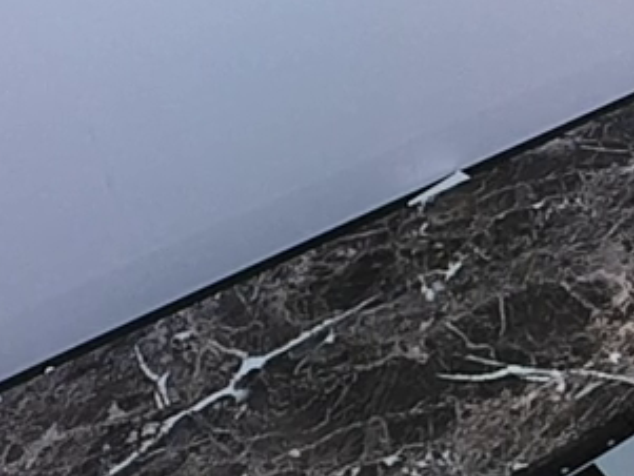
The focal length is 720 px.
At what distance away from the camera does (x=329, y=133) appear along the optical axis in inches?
22.52

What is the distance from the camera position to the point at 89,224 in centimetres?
53.0

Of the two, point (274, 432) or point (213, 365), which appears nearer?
point (274, 432)

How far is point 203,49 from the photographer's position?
1.627 feet

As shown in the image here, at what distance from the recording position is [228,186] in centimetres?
56.1

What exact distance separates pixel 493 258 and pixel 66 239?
322 millimetres

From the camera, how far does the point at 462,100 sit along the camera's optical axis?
602 mm

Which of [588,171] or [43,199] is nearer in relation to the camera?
[43,199]

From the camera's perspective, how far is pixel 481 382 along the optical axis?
44.2cm

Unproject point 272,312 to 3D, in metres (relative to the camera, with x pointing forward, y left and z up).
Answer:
(0.535, 0.033, -0.055)

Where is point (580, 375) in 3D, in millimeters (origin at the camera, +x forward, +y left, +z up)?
(427, -164, -87)

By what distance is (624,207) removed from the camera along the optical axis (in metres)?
0.533

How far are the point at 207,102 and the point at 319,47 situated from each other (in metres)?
0.093

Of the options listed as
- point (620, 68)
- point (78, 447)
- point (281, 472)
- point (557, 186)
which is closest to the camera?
point (281, 472)

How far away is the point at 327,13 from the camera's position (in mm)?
517

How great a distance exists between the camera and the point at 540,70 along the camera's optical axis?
2.030ft

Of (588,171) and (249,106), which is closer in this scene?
(249,106)

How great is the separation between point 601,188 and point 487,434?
250 mm

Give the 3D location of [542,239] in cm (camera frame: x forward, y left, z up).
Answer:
(52.8, -17.0, -0.1)

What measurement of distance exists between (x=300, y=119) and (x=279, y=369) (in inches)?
7.59

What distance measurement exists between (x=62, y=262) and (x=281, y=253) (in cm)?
18.3

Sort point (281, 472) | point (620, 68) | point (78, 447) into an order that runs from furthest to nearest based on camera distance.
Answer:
point (620, 68) > point (78, 447) > point (281, 472)

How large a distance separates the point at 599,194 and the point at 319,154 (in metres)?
0.229
